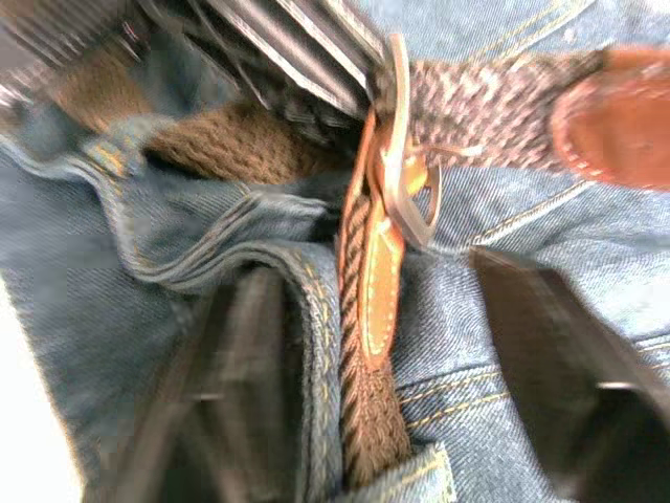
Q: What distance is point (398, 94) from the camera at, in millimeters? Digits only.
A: 81
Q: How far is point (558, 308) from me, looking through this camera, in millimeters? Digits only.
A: 68
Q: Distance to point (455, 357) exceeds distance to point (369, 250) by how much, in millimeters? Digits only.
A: 26
